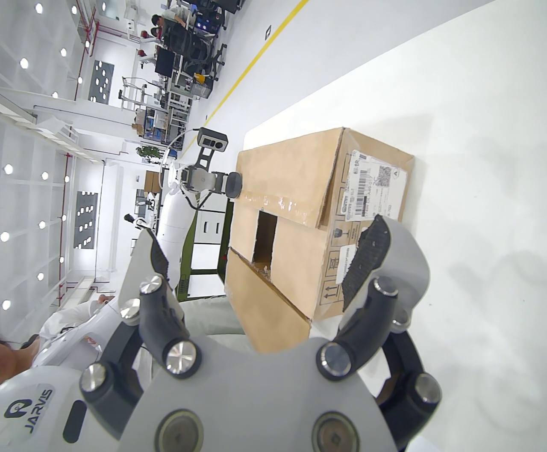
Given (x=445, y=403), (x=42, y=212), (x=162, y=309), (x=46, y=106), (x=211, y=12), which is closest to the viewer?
(x=162, y=309)

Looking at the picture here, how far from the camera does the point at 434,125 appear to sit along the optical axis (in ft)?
0.89

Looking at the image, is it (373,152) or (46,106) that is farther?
(46,106)

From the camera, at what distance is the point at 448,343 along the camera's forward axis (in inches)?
9.50

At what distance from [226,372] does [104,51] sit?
8.06 meters

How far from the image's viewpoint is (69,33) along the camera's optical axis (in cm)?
426.7

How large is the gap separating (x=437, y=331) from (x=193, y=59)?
4.85m

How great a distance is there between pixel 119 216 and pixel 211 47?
504.7 centimetres

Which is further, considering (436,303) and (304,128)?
(304,128)

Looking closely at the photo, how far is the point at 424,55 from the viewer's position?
0.28 m

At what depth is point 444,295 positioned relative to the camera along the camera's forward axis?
0.25 metres

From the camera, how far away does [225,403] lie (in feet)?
0.16

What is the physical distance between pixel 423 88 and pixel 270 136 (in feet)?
1.57

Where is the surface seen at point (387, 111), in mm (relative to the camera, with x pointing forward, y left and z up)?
(338, -215, 185)

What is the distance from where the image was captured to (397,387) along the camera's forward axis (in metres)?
0.06

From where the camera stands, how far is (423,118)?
0.28 m

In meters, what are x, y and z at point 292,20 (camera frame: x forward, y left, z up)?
(1.797, -0.278, 1.855)

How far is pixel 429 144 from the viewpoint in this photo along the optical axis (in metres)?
0.28

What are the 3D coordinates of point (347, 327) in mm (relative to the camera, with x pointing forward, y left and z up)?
(67, -28, -37)

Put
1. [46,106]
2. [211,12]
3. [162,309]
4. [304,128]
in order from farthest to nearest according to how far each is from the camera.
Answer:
[46,106]
[211,12]
[304,128]
[162,309]

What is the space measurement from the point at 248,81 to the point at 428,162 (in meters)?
2.85

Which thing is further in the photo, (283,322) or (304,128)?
(304,128)

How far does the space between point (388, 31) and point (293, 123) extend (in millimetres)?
973
